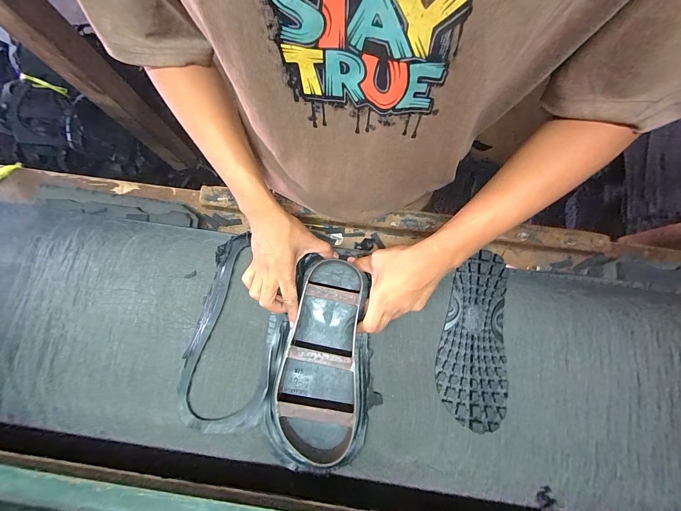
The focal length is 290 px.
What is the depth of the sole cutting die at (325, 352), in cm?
40.6
